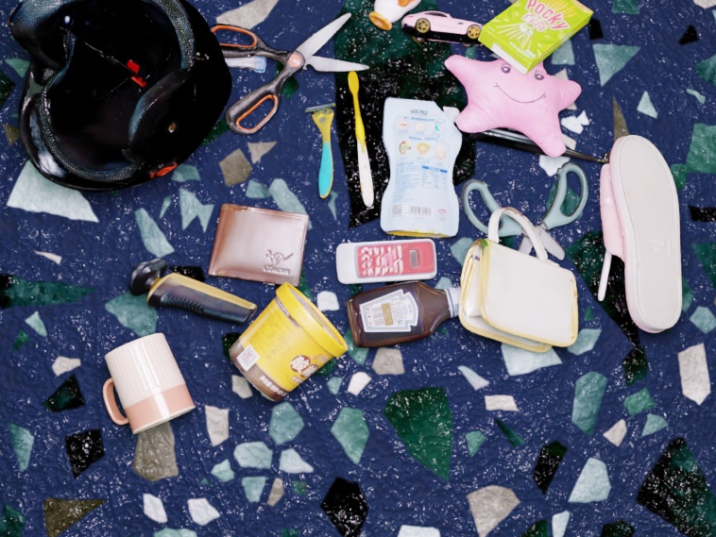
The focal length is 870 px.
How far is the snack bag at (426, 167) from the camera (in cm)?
118.7
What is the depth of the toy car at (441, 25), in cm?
120.3
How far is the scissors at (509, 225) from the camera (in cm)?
120.2
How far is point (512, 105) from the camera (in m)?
1.151
